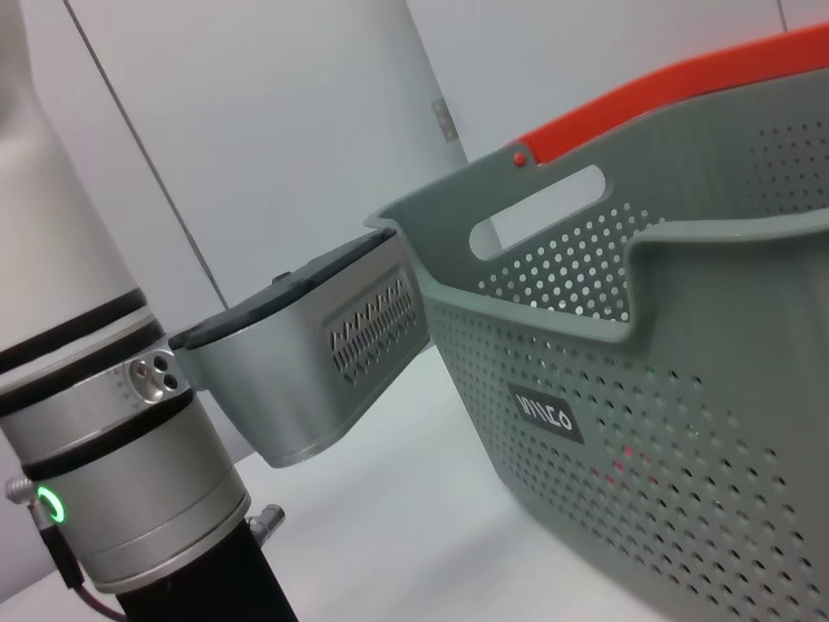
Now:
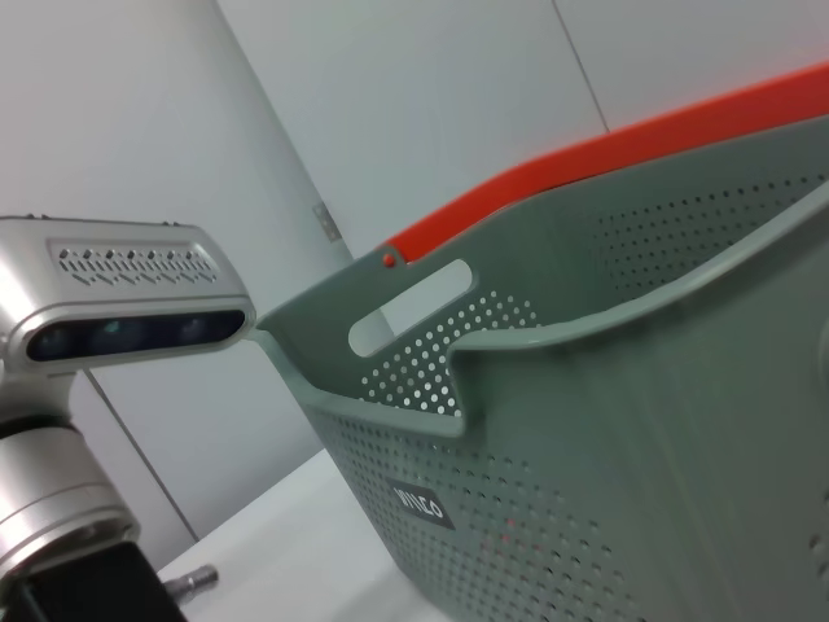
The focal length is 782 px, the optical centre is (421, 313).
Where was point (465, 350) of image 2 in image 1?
[652, 242]
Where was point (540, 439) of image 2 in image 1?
[723, 352]
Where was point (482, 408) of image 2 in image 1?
[654, 312]
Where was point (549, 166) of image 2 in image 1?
[711, 67]
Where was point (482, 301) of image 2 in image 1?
[613, 213]
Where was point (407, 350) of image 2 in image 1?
[528, 258]
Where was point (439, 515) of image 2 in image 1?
[568, 427]
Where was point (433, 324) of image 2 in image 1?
[558, 233]
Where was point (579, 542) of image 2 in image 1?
[744, 470]
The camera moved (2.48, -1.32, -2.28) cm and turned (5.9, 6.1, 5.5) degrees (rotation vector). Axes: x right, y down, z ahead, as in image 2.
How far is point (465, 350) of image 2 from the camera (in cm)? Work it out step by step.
Match in image 1: (652, 242)
Lens distortion: small
With the camera's turn undone = (652, 242) rotated by (-5.9, -6.1, -5.5) degrees = (559, 306)
Shift in x = 559 - 465 = 94 px
Pixels from centre = 559 - 421 = 138 px
Depth = (focal length · move right - pixels from centre · move ahead) / shift = (782 · 2.48 - 138 · (-2.28)) / 94 = (1939.36 - (-314.64)) / 94 = 2254 / 94 = 24.0 cm
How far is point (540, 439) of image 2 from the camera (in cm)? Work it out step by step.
Match in image 1: (723, 352)
Lens distortion: small
With the camera's turn undone = (723, 352) rotated by (-5.9, -6.1, -5.5) degrees = (639, 406)
Shift in x = 639 - 540 = 99 px
Pixels from centre = 639 - 421 = 218 px
Depth = (focal length · move right - pixels from centre · move ahead) / shift = (782 · 2.48 - 218 · (-2.28)) / 99 = (1939.36 - (-497.04)) / 99 = 2436.4 / 99 = 24.6 cm
